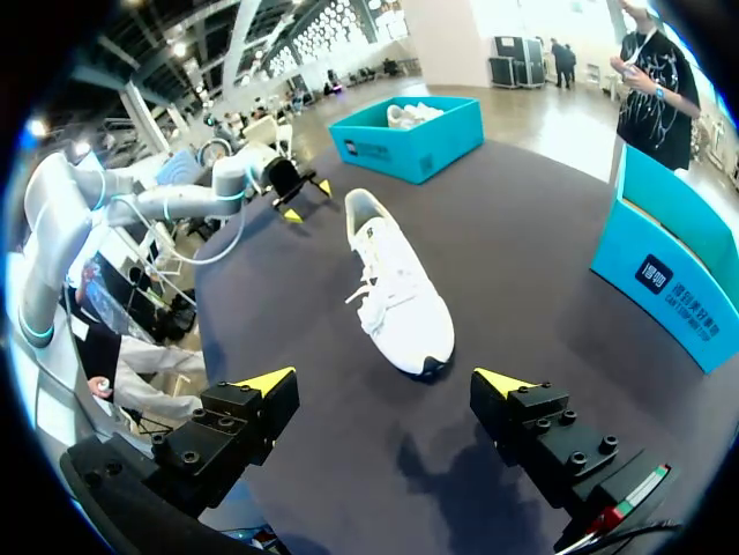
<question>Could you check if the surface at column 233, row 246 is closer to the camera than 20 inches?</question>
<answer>nope</answer>
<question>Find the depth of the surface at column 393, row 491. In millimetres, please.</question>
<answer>212</answer>
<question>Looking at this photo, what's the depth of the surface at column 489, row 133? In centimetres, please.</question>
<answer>228</answer>
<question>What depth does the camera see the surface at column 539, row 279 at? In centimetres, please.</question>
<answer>32</answer>
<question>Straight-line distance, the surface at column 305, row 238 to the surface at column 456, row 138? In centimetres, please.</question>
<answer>46</answer>
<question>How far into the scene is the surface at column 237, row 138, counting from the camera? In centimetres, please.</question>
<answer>240</answer>
